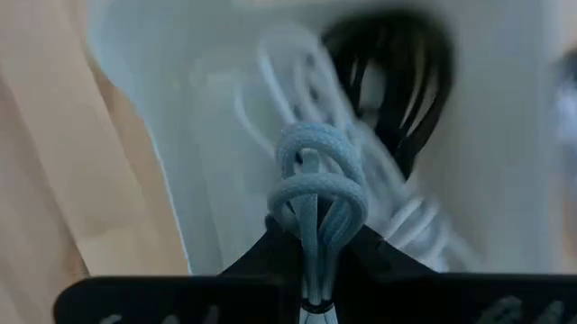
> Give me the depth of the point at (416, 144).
I'd estimate 17.8 centimetres.
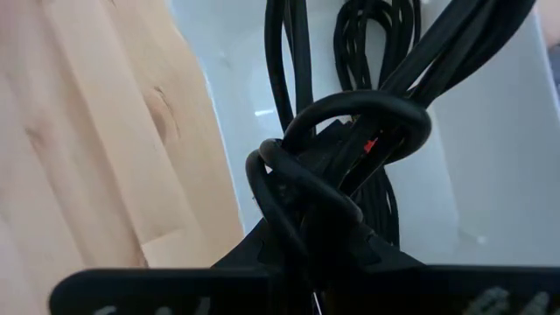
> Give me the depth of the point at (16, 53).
I'd estimate 20.4 centimetres.
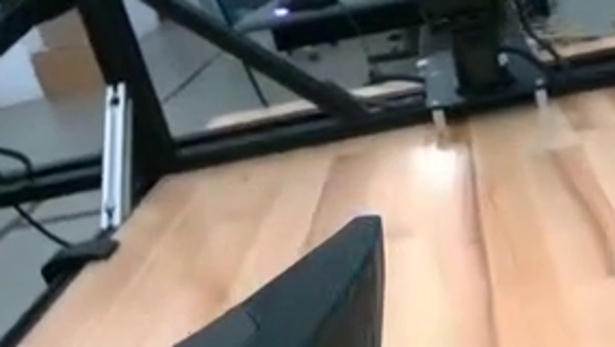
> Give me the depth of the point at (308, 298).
I'd estimate 7.9 centimetres.
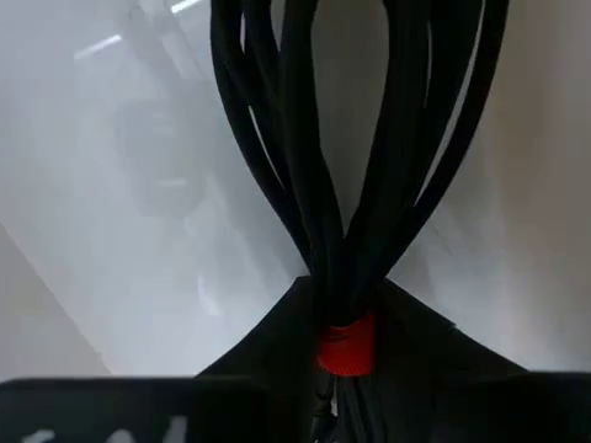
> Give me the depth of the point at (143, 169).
I'd estimate 10.2 centimetres.
